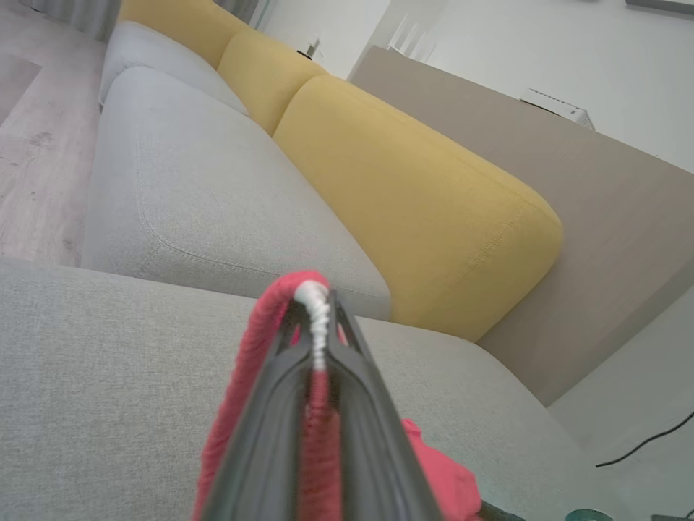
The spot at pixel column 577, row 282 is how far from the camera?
approx. 88.5 cm
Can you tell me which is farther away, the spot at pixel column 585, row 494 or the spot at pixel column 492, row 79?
the spot at pixel column 492, row 79
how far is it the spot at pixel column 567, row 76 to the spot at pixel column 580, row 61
approx. 5.6 cm
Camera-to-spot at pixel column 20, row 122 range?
approx. 110.2 cm
